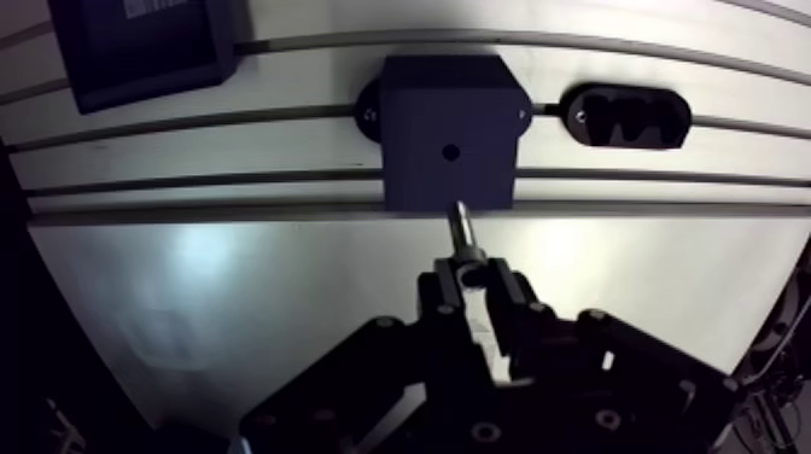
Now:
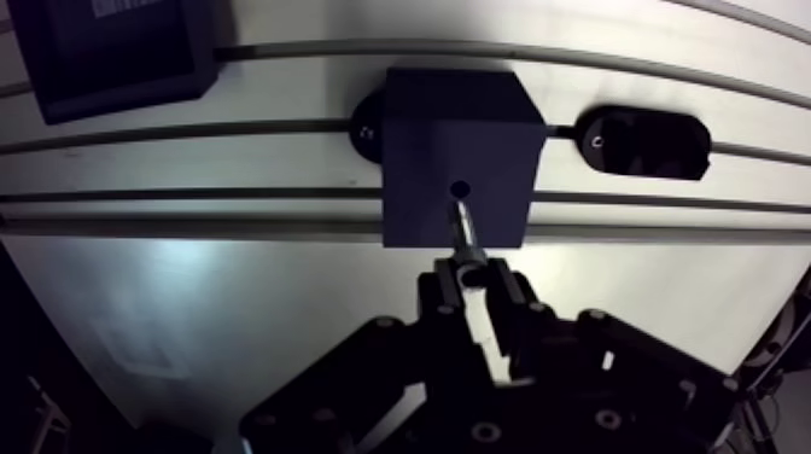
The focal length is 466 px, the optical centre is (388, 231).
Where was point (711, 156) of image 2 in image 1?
[693, 129]
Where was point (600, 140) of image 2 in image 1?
[583, 115]
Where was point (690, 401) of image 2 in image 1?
on the gripper
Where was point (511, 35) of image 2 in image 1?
[495, 22]
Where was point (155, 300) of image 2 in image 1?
[175, 287]
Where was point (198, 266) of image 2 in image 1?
[217, 249]
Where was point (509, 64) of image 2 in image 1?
[495, 49]
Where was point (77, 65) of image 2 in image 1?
[109, 62]
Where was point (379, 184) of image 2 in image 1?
[380, 164]
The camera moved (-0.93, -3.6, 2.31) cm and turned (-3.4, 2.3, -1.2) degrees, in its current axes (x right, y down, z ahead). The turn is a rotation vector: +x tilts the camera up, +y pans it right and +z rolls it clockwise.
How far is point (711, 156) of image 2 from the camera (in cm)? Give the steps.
Match in image 1: (693, 129)
Lens distortion: too large to triangulate
Depth: about 27.5 cm
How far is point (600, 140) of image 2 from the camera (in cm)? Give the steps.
Match in image 1: (583, 115)
Lens distortion: too large to triangulate
Depth: about 26.1 cm
